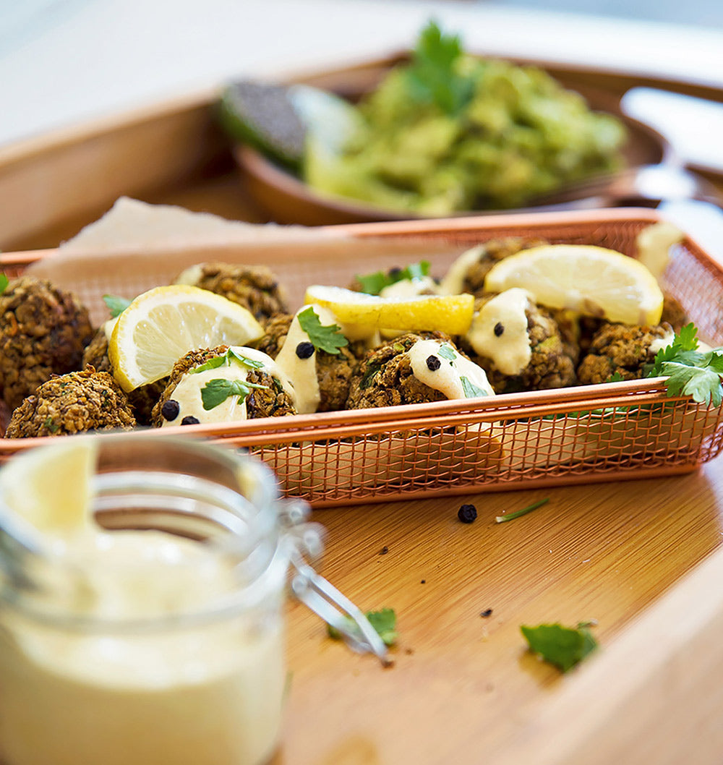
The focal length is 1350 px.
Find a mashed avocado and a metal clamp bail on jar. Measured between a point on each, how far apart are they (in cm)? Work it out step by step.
Mashed avocado: at (463, 136), depth ≈ 59.5 cm
Metal clamp bail on jar: at (321, 586), depth ≈ 32.7 cm
Gap across the image ≈ 16.7 cm
Depth gap = 59.5 - 32.7 = 26.8 cm
Straight-line distance = √(gap across the image² + depth gap²) = √(16.7² + 26.8²) = 31.6 cm
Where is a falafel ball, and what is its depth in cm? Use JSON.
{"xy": [416, 373], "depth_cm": 37.9}
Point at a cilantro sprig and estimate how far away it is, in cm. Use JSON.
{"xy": [439, 71], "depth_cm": 59.9}
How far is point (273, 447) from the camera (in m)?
0.371
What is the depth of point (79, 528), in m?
0.308
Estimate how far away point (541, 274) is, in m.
0.422
